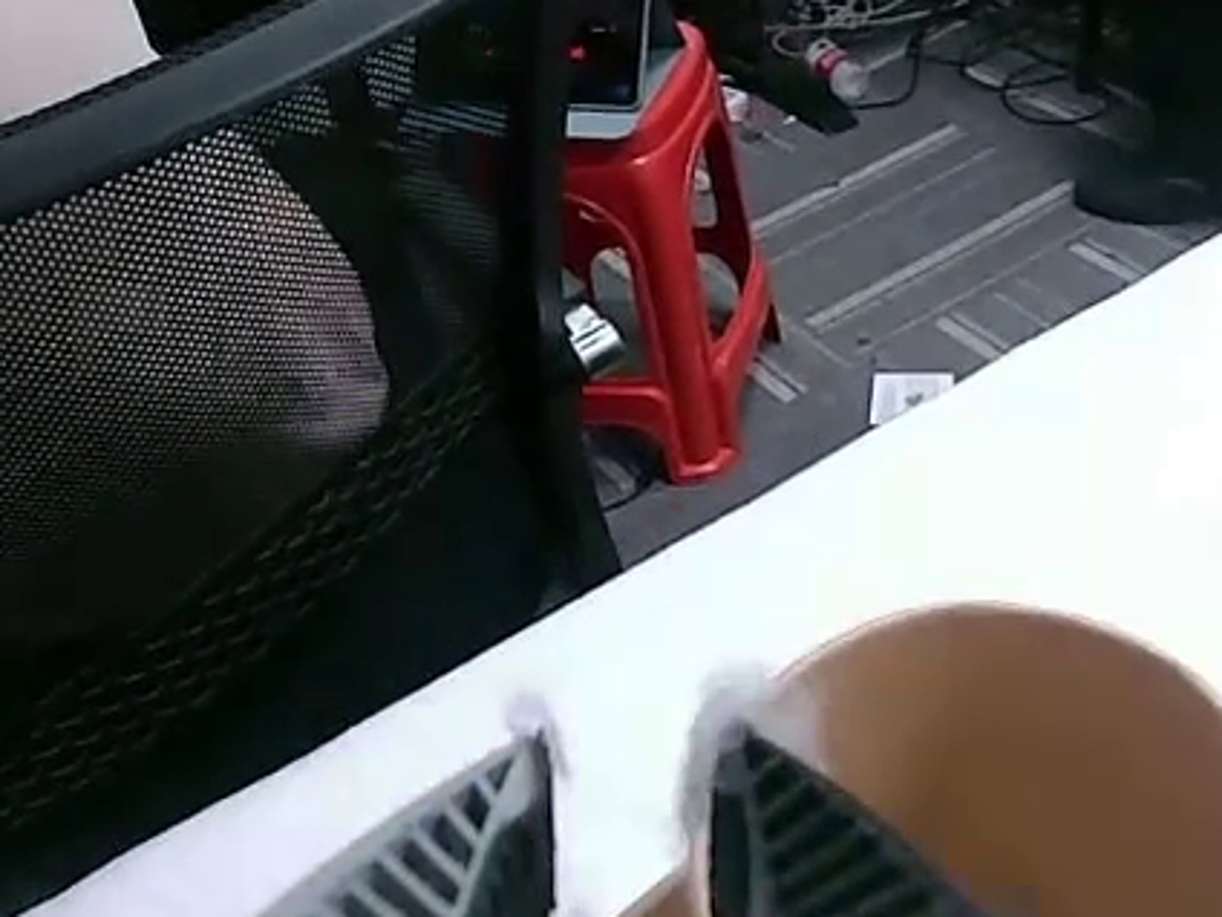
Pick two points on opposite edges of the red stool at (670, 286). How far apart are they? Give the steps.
True size ≈ 38.8 cm
Opposite edges: (650, 103), (692, 479)
Size in pixels = √((692 − 650)² + (479 − 103)²) = 378 px
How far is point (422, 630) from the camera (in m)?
0.74
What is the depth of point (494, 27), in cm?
51.3
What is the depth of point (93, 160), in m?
0.39
